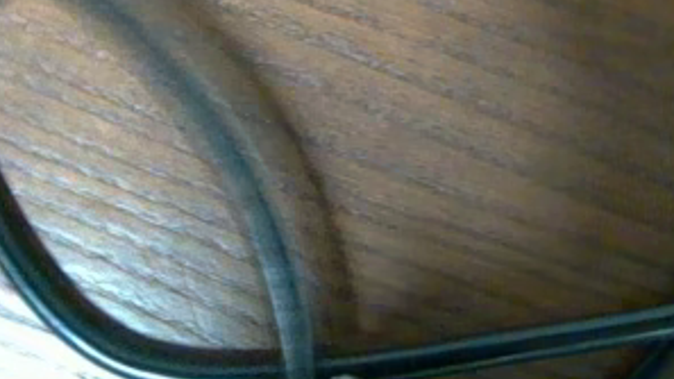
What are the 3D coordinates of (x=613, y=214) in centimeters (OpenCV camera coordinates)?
(3.7, 0.3, 10.2)

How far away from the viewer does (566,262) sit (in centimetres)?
10.1

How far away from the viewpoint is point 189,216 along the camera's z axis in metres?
0.100

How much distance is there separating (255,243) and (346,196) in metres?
0.014

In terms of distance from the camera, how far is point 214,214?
0.328ft

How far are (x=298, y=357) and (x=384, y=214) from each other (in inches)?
0.88

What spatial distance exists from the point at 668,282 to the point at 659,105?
0.024 metres

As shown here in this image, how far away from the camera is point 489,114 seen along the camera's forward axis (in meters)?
0.102

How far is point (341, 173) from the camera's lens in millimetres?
101

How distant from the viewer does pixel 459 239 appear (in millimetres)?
101

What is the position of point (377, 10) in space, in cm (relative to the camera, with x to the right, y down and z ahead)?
(0.5, -2.5, 10.3)

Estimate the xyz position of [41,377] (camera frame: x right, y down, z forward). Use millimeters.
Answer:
(-40, 26, 97)

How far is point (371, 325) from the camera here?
99 millimetres

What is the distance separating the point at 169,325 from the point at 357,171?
33 mm

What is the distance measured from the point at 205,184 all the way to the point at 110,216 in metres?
0.014

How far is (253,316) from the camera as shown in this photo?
3.90 inches

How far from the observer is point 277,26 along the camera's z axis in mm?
103

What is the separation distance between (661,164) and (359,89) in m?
0.042
